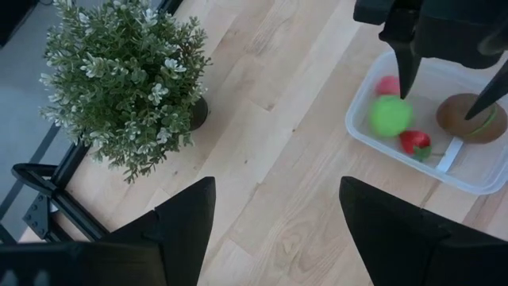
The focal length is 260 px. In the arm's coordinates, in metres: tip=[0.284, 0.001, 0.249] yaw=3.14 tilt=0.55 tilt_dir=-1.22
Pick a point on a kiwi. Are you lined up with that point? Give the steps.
Kiwi: at (479, 130)
Spot straight below the gripper: (302, 189)
Gap right in the image ≈ 0.197 m
Gap up in the image ≈ 0.063 m
Image right, in the arm's axes = (cos(yaw), sin(yaw)) = (cos(3.14), sin(3.14)) = (-1.000, 0.002)
Image up, in the arm's axes = (-sin(yaw), cos(yaw)) = (-0.002, -1.000)
Move = gap right · image right + gap up · image up = 0.197 · (-1.000, 0.002) + 0.063 · (-0.002, -1.000) = (-0.197, -0.063) m
New position = tip + move = (0.284, 0.001) + (-0.197, -0.063) = (0.087, -0.062) m
Length of the move = √((-0.197)² + (-0.063)²) = 0.207 m
Lined up (within 0.02 m)? 0.207 ≥ 0.02, so no
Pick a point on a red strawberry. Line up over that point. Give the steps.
Red strawberry: at (415, 140)
Spot straight below the gripper: (302, 189)
Gap right in the image ≈ 0.139 m
Gap up in the image ≈ 0.058 m
Image right, in the arm's axes = (cos(yaw), sin(yaw)) = (cos(3.14), sin(3.14)) = (-1.000, 0.002)
Image up, in the arm's axes = (-sin(yaw), cos(yaw)) = (-0.002, -1.000)
Move = gap right · image right + gap up · image up = 0.139 · (-1.000, 0.002) + 0.058 · (-0.002, -1.000) = (-0.139, -0.058) m
New position = tip + move = (0.284, 0.001) + (-0.139, -0.058) = (0.145, -0.057) m
Length of the move = √((-0.139)² + (-0.058)²) = 0.151 m
Lined up before moving (within 0.02 m)? 0.151 ≥ 0.02, so no
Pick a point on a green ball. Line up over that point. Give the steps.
Green ball: at (390, 117)
Spot straight below the gripper: (302, 189)
Gap right in the image ≈ 0.110 m
Gap up in the image ≈ 0.085 m
Image right, in the arm's axes = (cos(yaw), sin(yaw)) = (cos(3.14), sin(3.14)) = (-1.000, 0.002)
Image up, in the arm's axes = (-sin(yaw), cos(yaw)) = (-0.002, -1.000)
Move = gap right · image right + gap up · image up = 0.110 · (-1.000, 0.002) + 0.085 · (-0.002, -1.000) = (-0.110, -0.085) m
New position = tip + move = (0.284, 0.001) + (-0.110, -0.085) = (0.174, -0.084) m
Length of the move = √((-0.110)² + (-0.085)²) = 0.139 m
Lined up before moving (within 0.02 m)? 0.139 ≥ 0.02, so no
